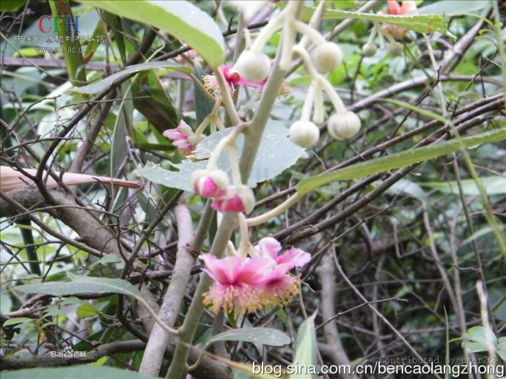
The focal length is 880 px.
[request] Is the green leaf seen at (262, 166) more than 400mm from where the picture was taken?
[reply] yep
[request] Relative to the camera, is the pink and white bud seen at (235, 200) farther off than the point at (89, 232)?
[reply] nope
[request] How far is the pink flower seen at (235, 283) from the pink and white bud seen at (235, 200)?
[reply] 50mm
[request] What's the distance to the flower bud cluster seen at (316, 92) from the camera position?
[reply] 474mm
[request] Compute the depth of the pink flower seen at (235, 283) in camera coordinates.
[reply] 487mm
